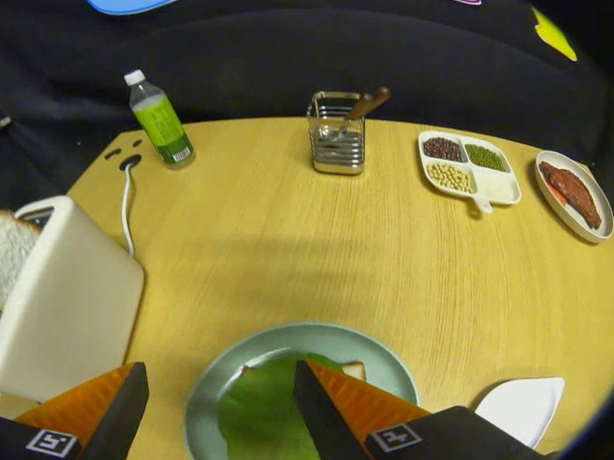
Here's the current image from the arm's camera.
Input: Depth reading at the spot at pixel (94, 319) in cm?
Output: about 23.3 cm
Input: Tell me the distance from the viewpoint to the metal utensil holder located at (337, 135). (in cm)
Output: about 41.5 cm
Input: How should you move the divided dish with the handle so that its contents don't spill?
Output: Keep it level and move slowly.
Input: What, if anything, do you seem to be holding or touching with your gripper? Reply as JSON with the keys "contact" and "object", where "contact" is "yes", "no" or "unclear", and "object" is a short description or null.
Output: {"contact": "unclear", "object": "flat green leaf-like item on a plate"}
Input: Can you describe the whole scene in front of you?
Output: I'm looking down at a light wooden table with a dark cloth behind it. At the back are a bottle, a wire holder with a wooden-handled utensil, a divided dish of beans and a dish of what looks like meat, while a white toaster with bread in it stands on the left. Nearest to me, my gripper fingers are over a plate with a green leaf-like item and what looks like bread on it, and a white dish sits to the right.
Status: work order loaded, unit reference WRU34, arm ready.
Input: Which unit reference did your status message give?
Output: The unit reference in the status message is WRU34.
